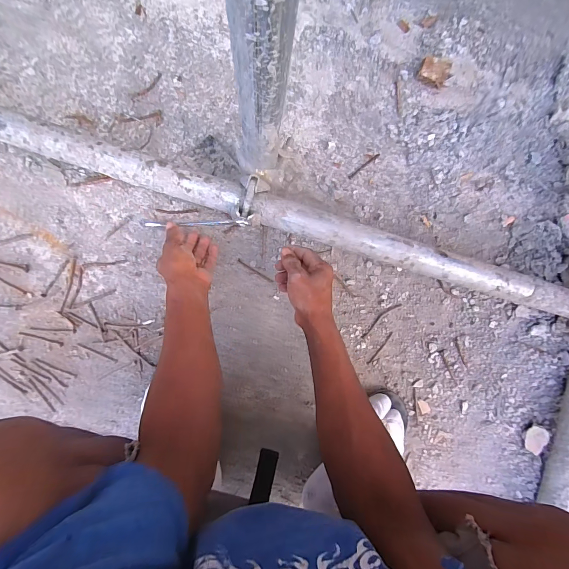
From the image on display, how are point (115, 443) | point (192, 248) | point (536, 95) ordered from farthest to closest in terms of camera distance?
point (536, 95) > point (192, 248) > point (115, 443)

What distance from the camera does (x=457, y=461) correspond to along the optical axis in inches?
25.06

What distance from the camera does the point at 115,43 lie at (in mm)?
560

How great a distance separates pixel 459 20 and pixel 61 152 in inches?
28.11

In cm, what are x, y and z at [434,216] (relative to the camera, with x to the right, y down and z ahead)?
(28.6, -13.0, 60.5)

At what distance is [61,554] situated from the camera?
0.188 meters

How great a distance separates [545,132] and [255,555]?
31.36 inches

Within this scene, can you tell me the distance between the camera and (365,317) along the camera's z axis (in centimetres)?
60.7

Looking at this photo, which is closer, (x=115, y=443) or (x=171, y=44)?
(x=115, y=443)

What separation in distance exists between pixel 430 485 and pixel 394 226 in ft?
1.678

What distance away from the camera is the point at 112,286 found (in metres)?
0.576

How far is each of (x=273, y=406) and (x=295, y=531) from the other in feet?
1.121

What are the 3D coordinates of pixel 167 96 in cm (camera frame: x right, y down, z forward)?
(-20.6, -33.4, 57.0)

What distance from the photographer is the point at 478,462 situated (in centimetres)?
63.9

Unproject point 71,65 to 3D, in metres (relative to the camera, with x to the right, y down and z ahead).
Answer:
(-0.366, -0.379, 0.559)

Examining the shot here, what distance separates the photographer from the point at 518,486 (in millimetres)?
638

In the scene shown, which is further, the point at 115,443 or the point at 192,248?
the point at 192,248

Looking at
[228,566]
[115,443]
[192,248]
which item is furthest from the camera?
[192,248]

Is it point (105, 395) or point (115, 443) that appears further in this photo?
point (105, 395)

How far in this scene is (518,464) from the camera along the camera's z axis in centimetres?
63.8

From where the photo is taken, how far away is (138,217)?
0.568 meters

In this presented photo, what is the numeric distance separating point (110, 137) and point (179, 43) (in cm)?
20.6

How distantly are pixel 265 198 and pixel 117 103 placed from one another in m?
0.332
